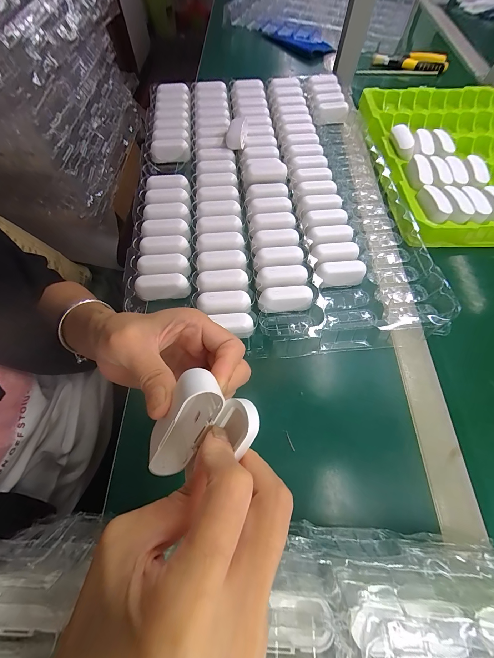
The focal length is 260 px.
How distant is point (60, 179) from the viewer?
748 millimetres

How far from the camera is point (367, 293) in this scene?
1.103 ft

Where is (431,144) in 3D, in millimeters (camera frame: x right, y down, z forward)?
(305, -306, 429)

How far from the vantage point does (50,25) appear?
22.93 inches

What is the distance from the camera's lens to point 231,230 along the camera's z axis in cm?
34.8

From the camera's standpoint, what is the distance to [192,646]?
7.4 cm

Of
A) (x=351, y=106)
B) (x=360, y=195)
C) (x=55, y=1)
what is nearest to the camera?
(x=360, y=195)

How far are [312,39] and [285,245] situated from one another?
73.5cm

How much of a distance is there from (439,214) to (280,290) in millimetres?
258

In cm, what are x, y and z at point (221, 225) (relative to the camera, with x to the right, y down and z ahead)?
(-3.5, -14.1, 35.1)

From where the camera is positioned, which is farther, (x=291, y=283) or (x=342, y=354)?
(x=342, y=354)

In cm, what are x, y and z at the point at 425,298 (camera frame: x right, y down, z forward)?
(22.3, -3.8, 32.4)

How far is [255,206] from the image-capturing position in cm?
36.8

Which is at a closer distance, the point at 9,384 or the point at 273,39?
the point at 9,384

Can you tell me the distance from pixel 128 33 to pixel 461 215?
267.8 centimetres

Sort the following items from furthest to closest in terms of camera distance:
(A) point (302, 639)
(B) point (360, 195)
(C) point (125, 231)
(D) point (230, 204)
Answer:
1. (C) point (125, 231)
2. (B) point (360, 195)
3. (D) point (230, 204)
4. (A) point (302, 639)

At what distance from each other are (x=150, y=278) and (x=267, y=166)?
0.792 feet

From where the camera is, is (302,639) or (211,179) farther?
(211,179)

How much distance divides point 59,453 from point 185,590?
0.970 feet

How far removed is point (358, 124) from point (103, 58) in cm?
86.2

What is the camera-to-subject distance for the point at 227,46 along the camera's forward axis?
2.481ft

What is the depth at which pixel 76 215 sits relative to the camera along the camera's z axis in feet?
2.566

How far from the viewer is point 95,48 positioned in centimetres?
75.2
